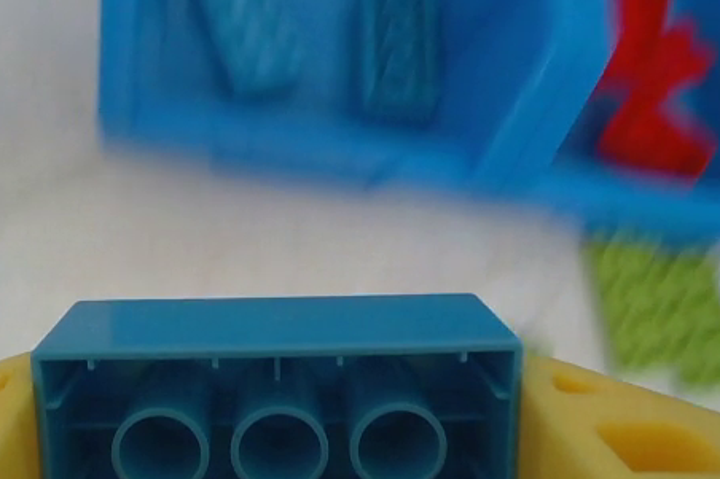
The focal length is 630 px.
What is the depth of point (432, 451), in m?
0.08
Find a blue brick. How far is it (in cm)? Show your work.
Position in the image: (360, 414)
Opposite edges: (39, 415), (516, 415)
Span in the image = 516 - 39 = 477 px
Actual span: about 6.2 cm
Distance = focal length * actual span / span in the image = 630 * 6.2 / 477 = 8.2 cm
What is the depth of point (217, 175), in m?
0.28
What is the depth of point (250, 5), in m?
0.28
